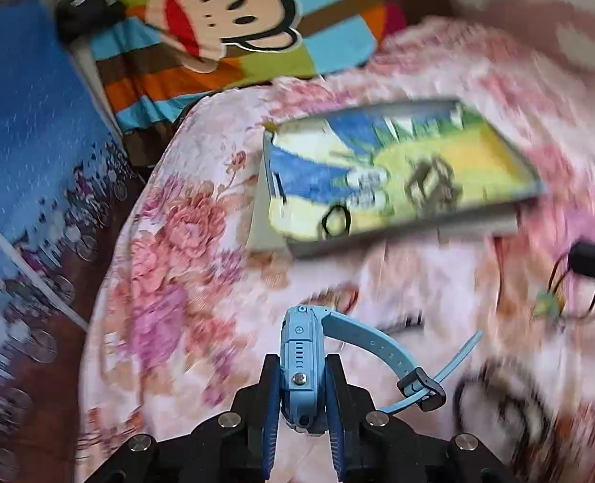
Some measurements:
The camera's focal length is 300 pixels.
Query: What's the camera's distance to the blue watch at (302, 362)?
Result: 10.3 cm.
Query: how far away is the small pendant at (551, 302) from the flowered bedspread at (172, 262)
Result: 44.8 cm.
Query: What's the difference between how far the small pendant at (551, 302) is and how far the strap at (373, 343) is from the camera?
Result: 6.2 cm.
